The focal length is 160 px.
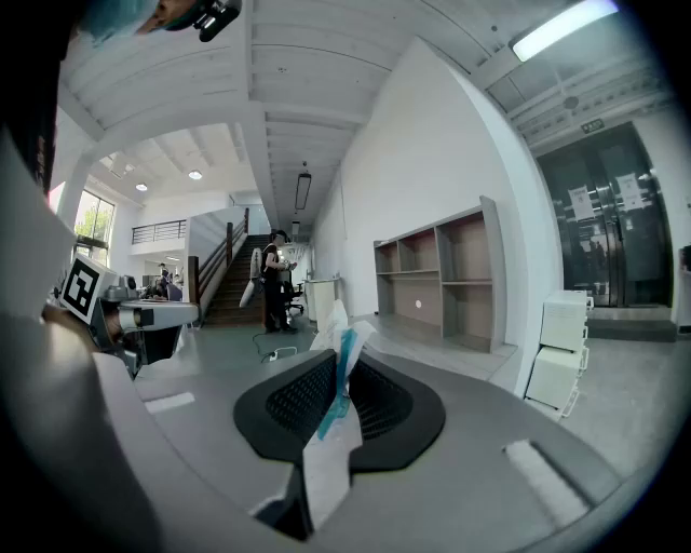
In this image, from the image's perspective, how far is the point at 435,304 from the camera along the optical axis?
882 mm

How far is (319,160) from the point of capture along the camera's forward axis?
2.268m

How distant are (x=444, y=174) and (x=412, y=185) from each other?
10.42 inches

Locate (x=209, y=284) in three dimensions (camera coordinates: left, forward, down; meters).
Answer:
(2.995, 2.971, 0.307)

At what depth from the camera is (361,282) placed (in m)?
1.886

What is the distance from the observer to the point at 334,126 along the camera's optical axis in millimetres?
1637

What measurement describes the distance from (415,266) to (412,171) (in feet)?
2.127

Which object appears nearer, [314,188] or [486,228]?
[486,228]

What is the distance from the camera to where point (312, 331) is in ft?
7.396

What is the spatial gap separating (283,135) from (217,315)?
3443 millimetres

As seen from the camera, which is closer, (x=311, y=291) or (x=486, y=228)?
(x=486, y=228)

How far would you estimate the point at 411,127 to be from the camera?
2.848 feet

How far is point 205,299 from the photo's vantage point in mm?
2719

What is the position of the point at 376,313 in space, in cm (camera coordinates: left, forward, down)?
(-25.0, 129.6, 35.4)

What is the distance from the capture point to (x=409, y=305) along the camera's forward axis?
3.620 feet

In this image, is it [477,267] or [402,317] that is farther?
[402,317]

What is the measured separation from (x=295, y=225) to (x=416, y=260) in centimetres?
400.5
